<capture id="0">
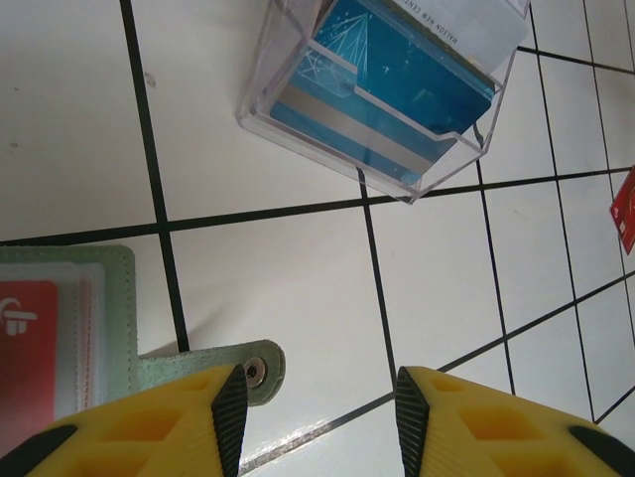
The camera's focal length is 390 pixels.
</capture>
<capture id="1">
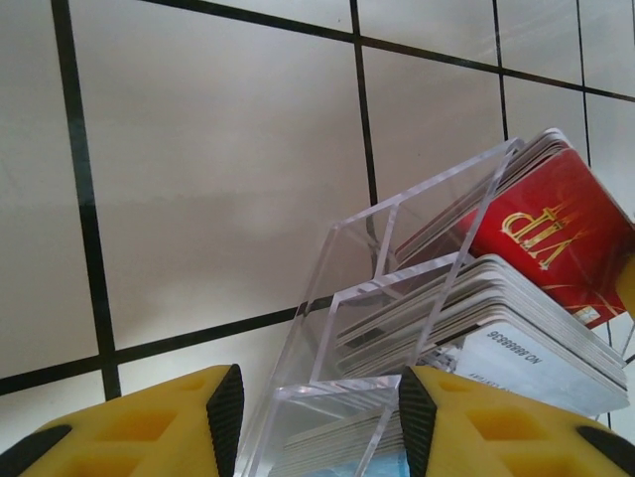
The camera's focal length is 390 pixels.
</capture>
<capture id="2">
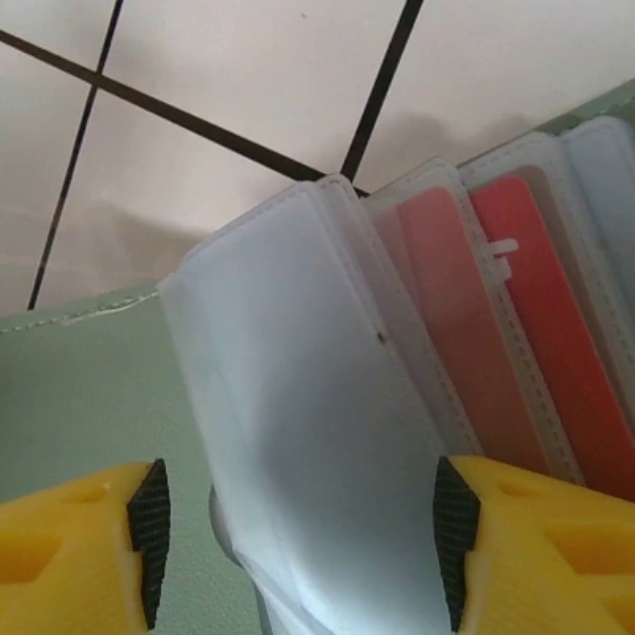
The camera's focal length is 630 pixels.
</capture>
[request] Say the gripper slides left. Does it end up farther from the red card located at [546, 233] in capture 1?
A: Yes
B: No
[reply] A
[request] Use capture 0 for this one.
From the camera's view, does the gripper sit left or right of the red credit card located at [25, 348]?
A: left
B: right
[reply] B
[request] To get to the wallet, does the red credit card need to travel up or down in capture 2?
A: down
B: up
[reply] B
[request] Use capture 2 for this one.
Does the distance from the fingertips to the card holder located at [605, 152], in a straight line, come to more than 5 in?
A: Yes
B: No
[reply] B
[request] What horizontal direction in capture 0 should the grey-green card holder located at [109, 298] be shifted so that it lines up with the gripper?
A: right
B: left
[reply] A
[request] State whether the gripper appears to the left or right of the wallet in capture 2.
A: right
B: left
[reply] B
